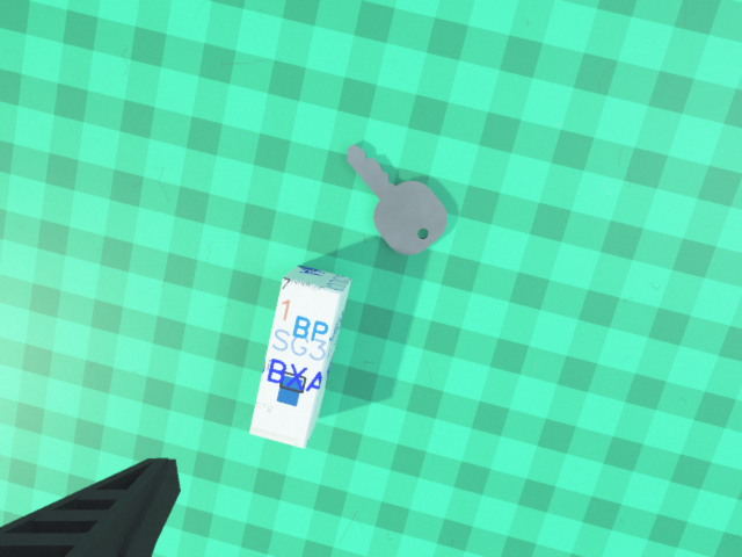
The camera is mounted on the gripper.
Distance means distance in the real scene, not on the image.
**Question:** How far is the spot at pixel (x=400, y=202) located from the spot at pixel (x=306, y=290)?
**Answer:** 4.8 cm

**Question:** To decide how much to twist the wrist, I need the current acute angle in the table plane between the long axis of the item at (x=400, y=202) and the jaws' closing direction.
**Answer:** 51°

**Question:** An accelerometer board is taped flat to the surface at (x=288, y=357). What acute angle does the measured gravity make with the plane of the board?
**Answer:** 90°

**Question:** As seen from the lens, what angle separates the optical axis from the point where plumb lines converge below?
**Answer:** 12°

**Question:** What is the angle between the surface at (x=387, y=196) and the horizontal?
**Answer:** 6°

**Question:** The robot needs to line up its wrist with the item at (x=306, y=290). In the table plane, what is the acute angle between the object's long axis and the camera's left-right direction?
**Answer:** 76°

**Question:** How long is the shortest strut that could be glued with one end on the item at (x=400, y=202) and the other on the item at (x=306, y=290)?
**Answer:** 2.0 cm

